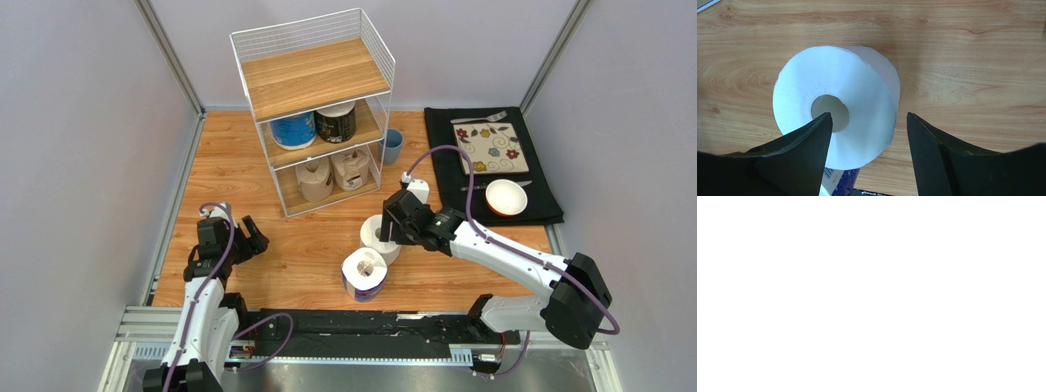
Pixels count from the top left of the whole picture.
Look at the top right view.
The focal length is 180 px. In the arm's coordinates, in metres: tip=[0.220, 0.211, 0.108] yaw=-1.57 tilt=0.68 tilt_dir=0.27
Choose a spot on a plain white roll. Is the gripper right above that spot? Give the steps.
Plain white roll: at (819, 86)
Where the gripper would land: (868, 117)
Gap right in the image ≈ -0.039 m
Gap up in the image ≈ 0.027 m
Image right, in the arm's axes = (cos(yaw), sin(yaw)) = (cos(-1.57), sin(-1.57)) = (0.001, -1.000)
Image up, in the arm's axes = (-sin(yaw), cos(yaw)) = (1.000, 0.001)
Move = gap right × image right + gap up × image up = -0.039 × (0.001, -1.000) + 0.027 × (1.000, 0.001) = (0.027, 0.039) m
Goal = tip + move = (0.220, 0.211) + (0.027, 0.039) = (0.247, 0.250) m
Length of the move = √(0.027² + 0.039²) = 0.047 m
Lined up (within 0.02 m)? 0.047 ≥ 0.02, so no
